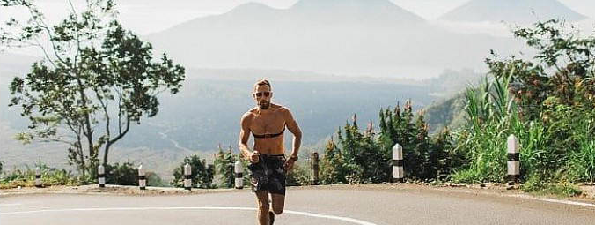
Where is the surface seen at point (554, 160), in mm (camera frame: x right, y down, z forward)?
(4108, 760, 12555)

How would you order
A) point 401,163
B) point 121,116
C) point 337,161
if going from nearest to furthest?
point 401,163 → point 337,161 → point 121,116

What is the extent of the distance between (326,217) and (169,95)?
1868cm

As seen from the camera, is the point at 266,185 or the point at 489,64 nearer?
the point at 266,185

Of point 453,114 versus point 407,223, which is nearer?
point 407,223

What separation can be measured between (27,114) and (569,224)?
22.3 metres

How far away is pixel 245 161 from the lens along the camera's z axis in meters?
19.7

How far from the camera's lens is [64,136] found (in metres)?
26.6

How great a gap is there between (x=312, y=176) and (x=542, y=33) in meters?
6.35

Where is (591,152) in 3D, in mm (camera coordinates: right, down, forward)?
(4257, 573, 11359)

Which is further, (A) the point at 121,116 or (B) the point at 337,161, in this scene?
(A) the point at 121,116

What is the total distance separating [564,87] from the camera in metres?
14.9

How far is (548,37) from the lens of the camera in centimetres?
1830

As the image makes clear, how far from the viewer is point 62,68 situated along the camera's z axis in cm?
2690

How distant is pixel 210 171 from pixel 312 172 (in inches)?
234

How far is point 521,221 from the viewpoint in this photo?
8.33 metres

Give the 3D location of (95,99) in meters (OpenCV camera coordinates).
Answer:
(-6.80, -0.44, 26.88)

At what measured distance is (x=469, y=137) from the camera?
15063 millimetres

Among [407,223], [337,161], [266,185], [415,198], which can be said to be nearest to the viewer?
[266,185]

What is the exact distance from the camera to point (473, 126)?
14.8m

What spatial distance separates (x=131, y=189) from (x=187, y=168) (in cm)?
149

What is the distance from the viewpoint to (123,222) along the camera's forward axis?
35.4 feet

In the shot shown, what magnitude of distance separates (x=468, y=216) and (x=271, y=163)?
10.3 feet
